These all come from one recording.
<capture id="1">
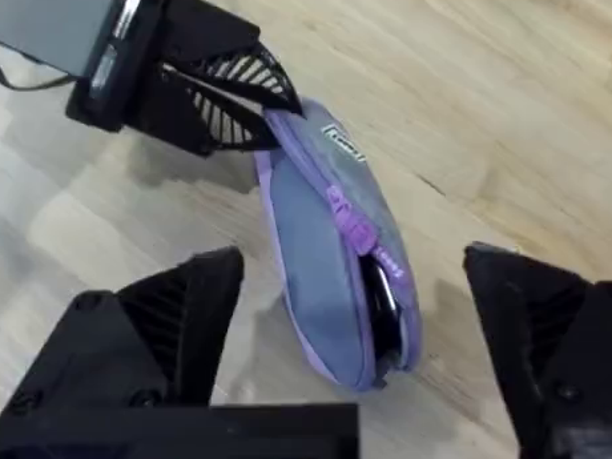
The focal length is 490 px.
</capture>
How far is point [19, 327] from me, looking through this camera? 0.394 meters
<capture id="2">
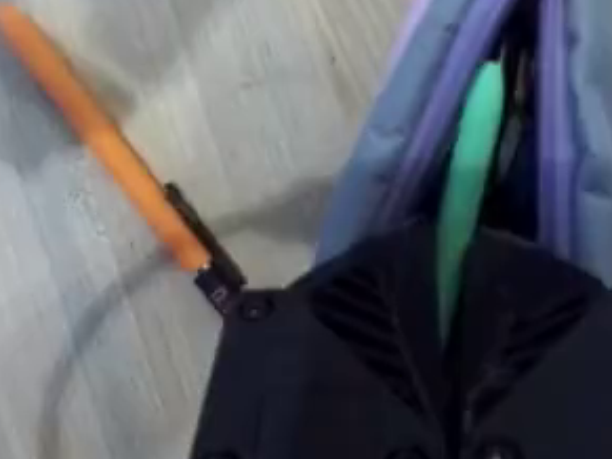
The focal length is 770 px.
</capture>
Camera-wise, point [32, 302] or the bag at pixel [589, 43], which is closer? The bag at pixel [589, 43]
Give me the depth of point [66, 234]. 0.290 meters
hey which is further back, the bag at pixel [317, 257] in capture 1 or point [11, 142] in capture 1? Point [11, 142] in capture 1
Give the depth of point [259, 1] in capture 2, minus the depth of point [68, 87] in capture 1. -0.154 meters
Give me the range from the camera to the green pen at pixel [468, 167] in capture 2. 0.185 meters
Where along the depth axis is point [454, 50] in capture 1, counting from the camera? 0.419 meters
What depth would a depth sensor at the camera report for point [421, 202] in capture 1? 0.396 meters
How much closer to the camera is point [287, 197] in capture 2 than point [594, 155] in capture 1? 0.117 meters
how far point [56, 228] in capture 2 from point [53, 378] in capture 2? 0.053 meters
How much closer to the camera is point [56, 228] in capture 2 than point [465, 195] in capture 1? 0.105 meters
